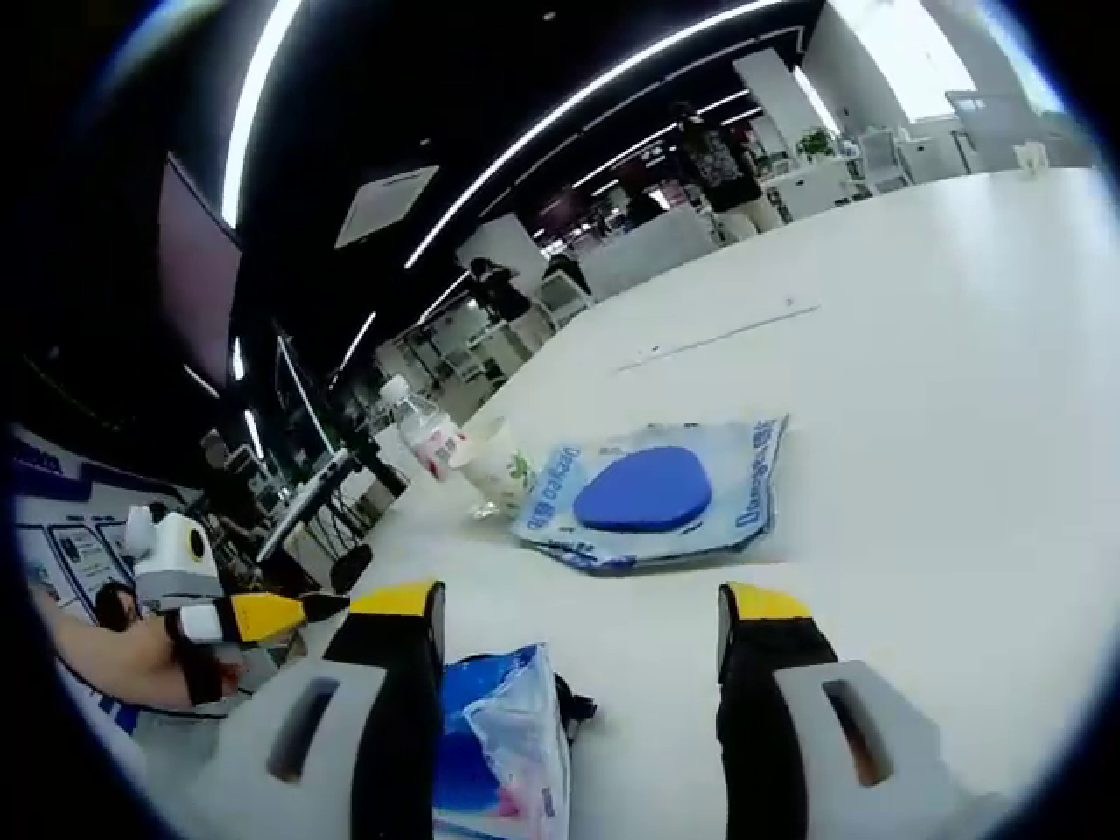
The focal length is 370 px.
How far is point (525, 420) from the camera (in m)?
0.587
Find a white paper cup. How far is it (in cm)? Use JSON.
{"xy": [487, 459], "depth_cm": 31.1}
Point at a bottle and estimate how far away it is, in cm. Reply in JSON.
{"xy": [433, 436], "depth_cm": 35.3}
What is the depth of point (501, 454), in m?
0.319
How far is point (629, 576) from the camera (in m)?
0.212
